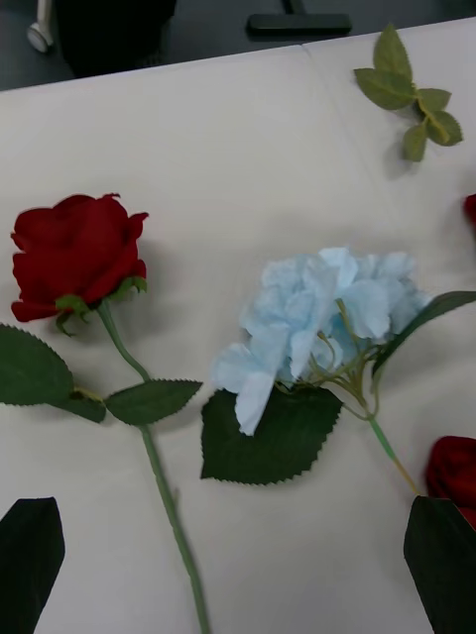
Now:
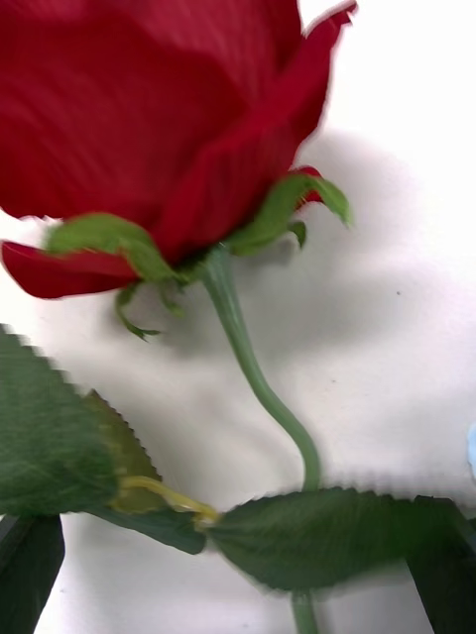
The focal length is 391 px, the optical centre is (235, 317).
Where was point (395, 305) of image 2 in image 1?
[179, 316]
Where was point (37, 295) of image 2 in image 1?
[23, 320]
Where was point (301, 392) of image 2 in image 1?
[142, 355]
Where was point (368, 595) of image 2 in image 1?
[173, 430]
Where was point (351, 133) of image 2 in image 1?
[159, 241]
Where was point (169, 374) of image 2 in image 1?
[81, 353]
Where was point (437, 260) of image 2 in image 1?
[196, 296]
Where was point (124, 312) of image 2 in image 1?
[57, 326]
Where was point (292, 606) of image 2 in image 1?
[143, 440]
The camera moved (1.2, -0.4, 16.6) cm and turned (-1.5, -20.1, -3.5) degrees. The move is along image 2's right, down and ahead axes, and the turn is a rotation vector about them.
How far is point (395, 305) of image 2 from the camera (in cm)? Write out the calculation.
Same point in image 1: (179, 316)
Lens distortion: small
With the camera's turn undone = (179, 316) rotated by (1.5, 20.1, 3.5) degrees = (318, 306)
Disparity in x = 318 − 395 = -77 px
Pixels from centre = 318 − 235 = 83 px
Depth = (focal length × move right − pixels from centre × move ahead) ÷ disparity = (391 × 1.2 − 83 × 16.6) ÷ (-77) = (469.2 − 1377.8) ÷ (-77) = -908.6 ÷ (-77) = 11.8 cm
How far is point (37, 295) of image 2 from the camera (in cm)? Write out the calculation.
Same point in image 1: (23, 320)
Lens distortion: small
With the camera's turn undone = (23, 320) rotated by (1.5, 20.1, 3.5) degrees = (178, 302)
Disparity in x = 178 − 37 = 141 px
Pixels from centre = 178 − 235 = -57 px
Depth = (focal length × move right − pixels from centre × move ahead) ÷ disparity = (391 × 1.2 − (-57) × 16.6) ÷ 141 = (469.2 − (-946.2)) ÷ 141 = 1415.4 ÷ 141 = 10.0 cm
